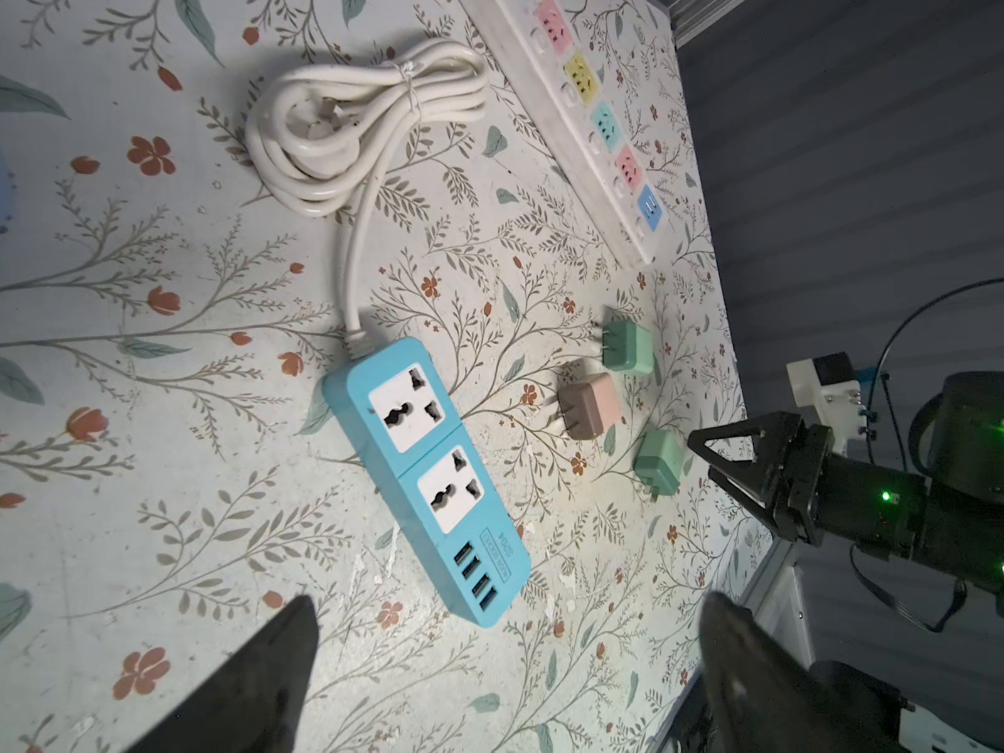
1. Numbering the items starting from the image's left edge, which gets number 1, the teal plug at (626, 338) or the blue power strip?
the blue power strip
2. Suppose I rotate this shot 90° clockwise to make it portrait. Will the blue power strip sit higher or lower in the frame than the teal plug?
higher
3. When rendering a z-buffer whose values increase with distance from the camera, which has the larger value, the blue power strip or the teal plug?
the teal plug
